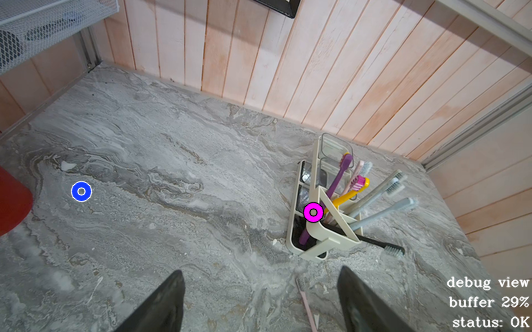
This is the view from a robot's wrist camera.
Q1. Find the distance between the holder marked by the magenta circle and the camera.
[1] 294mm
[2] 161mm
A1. [1]

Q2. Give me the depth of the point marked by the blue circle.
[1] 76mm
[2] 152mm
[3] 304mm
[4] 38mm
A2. [3]

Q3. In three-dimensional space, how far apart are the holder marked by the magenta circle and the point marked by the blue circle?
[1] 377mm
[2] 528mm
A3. [1]

